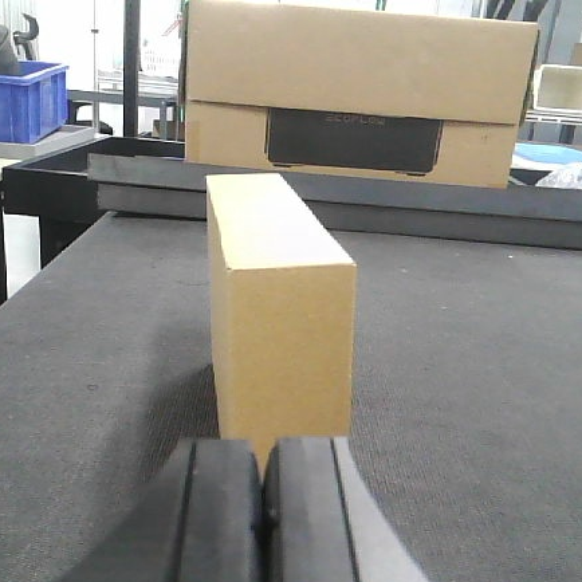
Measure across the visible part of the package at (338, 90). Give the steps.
Real size ≈ 46.6 cm
Opposite edges: (186, 79), (523, 105)
Size in the image = √((523 − 186)² + (105 − 79)²) = 338 px
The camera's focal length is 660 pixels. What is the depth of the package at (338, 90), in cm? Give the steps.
Depth = focal length × real size ÷ size in the image = 660 × 46.6 ÷ 338 = 91.0 cm
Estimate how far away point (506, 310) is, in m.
0.697
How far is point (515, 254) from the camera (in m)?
0.901
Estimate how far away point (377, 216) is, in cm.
94.7
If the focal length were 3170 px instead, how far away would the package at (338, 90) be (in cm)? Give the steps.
Depth = focal length × real size ÷ size in the image = 3170 × 46.6 ÷ 338 = 437.0 cm
